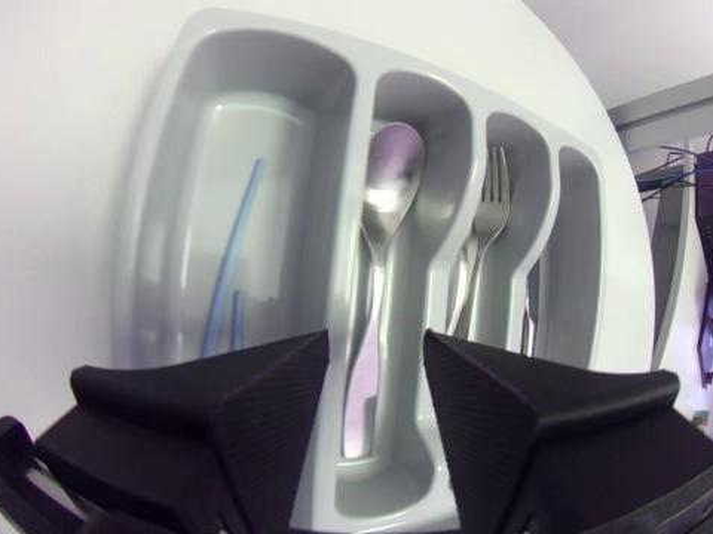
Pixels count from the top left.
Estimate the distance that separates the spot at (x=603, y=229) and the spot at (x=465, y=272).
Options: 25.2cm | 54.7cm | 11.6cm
11.6cm
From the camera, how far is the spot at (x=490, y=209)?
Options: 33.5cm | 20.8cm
20.8cm
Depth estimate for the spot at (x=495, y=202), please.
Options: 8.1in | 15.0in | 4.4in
8.1in
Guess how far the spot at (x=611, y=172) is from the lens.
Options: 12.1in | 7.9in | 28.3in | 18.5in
12.1in
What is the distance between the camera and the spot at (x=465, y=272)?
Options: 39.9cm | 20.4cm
20.4cm
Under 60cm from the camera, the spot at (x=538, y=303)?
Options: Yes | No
Yes
